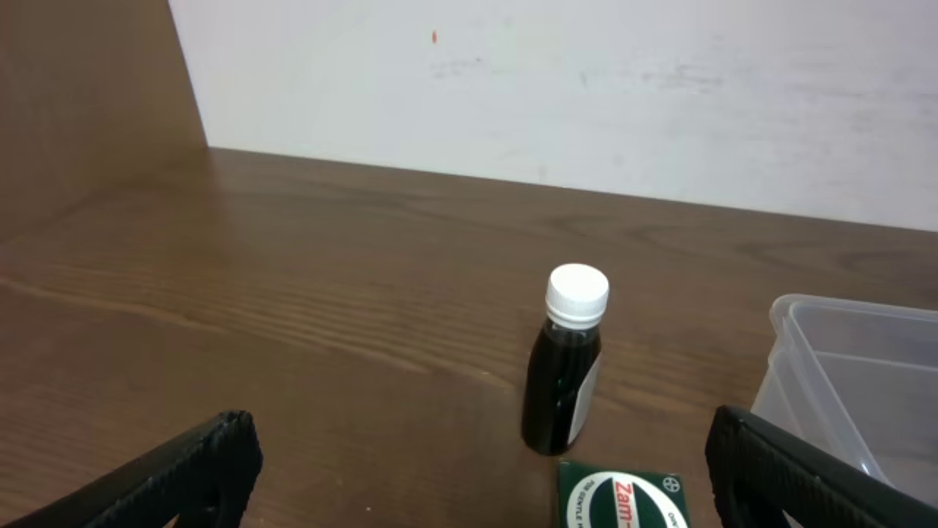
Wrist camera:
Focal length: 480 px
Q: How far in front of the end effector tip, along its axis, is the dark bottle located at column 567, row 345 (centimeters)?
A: roughly 12.5 centimeters
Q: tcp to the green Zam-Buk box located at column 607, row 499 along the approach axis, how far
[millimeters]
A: roughly 83 millimeters
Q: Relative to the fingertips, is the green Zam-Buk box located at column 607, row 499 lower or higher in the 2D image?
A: lower
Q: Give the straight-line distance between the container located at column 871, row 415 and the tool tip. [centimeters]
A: roughly 29.7 centimeters
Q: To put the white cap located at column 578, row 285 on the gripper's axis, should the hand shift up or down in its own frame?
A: down
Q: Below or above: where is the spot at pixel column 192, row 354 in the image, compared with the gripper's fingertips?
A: above
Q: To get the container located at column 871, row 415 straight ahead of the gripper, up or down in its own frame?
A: down
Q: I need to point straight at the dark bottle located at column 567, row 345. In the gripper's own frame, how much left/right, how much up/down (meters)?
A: right: 0.048 meters / down: 0.068 meters
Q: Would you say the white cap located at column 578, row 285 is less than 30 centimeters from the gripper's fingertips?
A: yes
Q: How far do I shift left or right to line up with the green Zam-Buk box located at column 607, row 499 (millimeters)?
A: right: 65 millimeters
